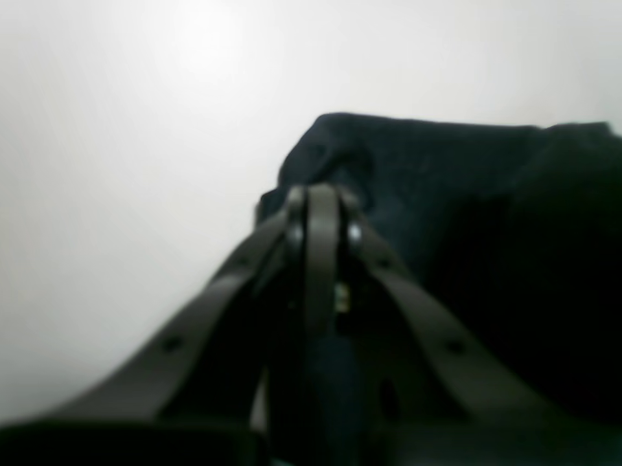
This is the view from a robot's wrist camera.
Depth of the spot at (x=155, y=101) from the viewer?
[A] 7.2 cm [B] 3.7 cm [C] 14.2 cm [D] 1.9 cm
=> [C]
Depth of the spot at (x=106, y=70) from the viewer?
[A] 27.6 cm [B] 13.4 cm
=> [B]
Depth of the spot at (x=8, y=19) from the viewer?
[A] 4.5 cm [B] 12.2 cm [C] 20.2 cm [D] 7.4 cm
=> [B]
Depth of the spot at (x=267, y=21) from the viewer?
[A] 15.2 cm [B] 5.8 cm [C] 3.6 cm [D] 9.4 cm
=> [A]
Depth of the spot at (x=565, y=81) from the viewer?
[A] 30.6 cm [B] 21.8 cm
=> [B]
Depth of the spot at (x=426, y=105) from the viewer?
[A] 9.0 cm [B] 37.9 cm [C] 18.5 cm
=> [C]
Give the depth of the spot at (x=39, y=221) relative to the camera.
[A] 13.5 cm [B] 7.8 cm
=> [A]
